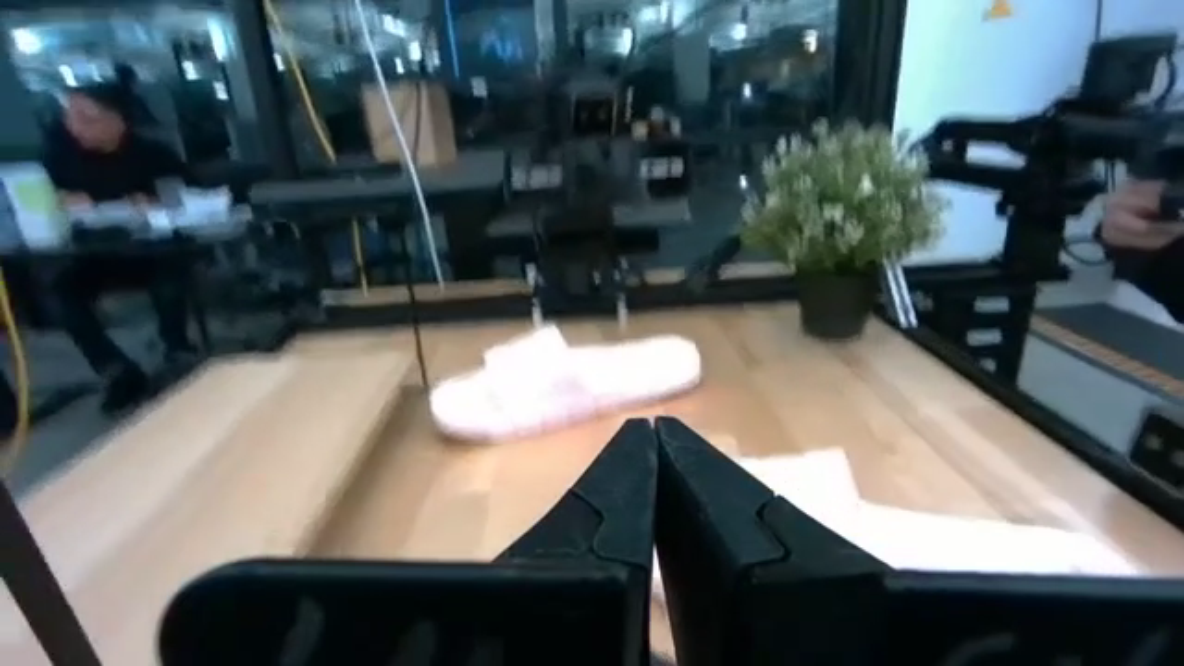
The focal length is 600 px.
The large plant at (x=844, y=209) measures 19 centimetres across.
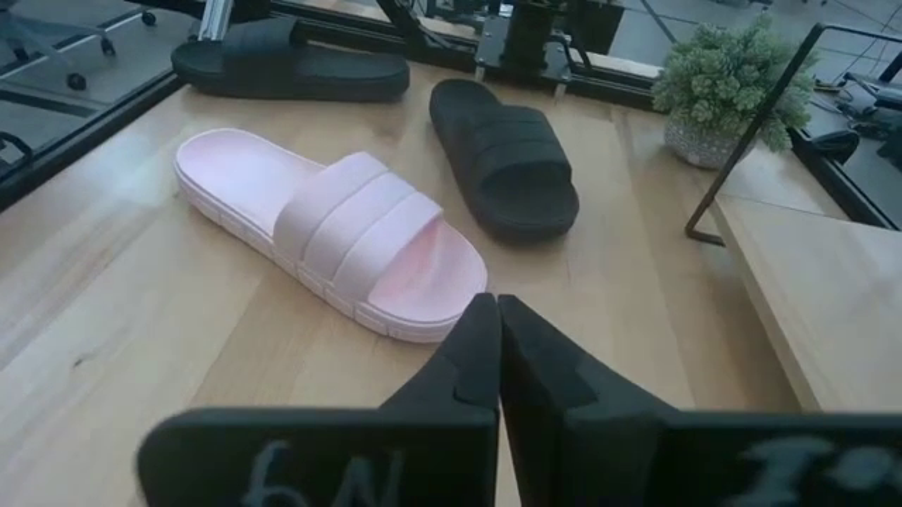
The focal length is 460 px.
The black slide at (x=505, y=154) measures 9 centimetres across.
